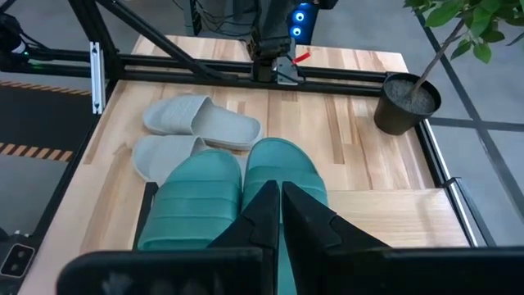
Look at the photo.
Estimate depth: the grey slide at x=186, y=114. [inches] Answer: 20.9 in
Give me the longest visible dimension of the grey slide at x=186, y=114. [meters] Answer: 0.257 m
